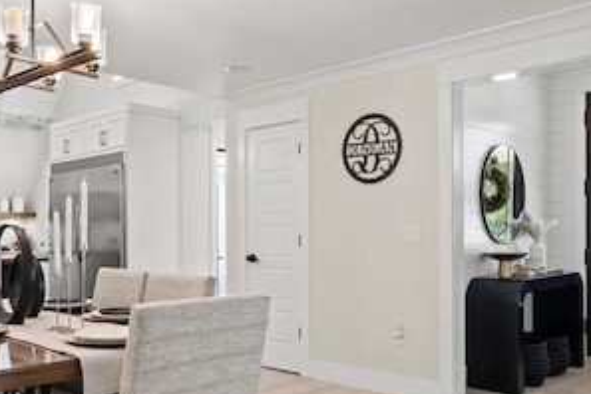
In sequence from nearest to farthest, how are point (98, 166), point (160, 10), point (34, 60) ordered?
point (34, 60), point (160, 10), point (98, 166)

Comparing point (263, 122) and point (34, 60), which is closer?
point (34, 60)

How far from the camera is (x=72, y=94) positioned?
28.3ft

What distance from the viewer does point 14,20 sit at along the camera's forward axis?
2662 mm

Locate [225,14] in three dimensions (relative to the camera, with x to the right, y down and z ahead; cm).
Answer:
(-41, -103, 367)

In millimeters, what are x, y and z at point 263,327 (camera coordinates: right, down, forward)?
(-98, 387, 1849)

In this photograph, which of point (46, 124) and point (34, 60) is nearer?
point (34, 60)

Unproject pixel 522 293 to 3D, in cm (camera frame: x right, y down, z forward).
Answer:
(157, 68, 453)

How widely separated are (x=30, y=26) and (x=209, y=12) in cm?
110

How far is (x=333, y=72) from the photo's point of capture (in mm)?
4885

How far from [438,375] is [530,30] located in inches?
86.9

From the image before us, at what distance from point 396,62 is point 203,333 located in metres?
3.29

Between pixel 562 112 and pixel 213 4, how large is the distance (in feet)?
12.8

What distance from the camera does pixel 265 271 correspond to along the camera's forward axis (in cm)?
534

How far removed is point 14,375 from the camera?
164 cm

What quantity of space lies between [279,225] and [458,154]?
1.62 metres

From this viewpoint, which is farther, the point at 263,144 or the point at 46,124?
the point at 46,124

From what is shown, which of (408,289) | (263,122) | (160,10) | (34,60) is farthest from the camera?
(263,122)

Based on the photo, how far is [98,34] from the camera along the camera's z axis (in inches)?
102

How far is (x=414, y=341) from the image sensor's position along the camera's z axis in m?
4.36

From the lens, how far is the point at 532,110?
5.84 m

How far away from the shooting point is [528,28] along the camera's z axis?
395cm

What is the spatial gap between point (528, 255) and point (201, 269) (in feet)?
10.5
